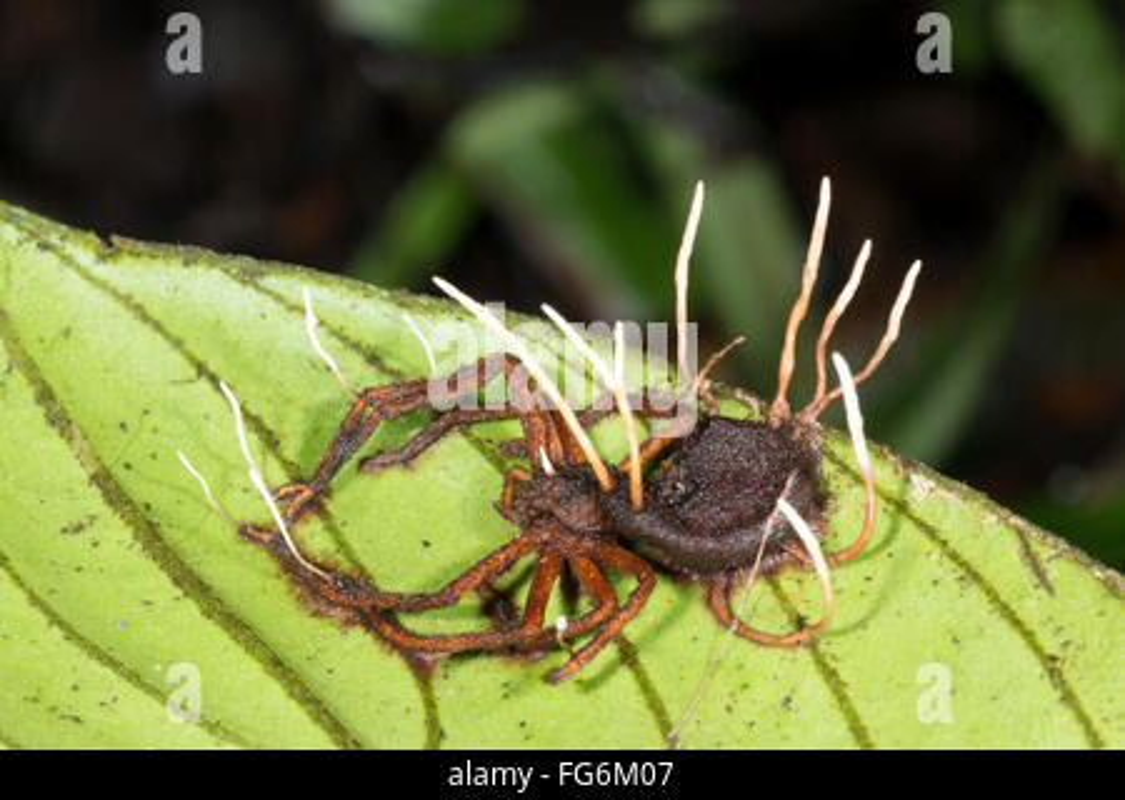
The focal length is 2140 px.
What's the distance from my viewpoint to the tan fungal stalk at column 801, row 306? 4.0in or so.
How broad is the dead spider at column 611, row 506? My estimate is 0.6in.
Tell me how long the tan fungal stalk at column 801, row 306 is, end to end. Probably 0.5in.
How far is the tan fungal stalk at column 801, row 306 located from the dead spider at column 611, row 506? That's roughly 0.5in.
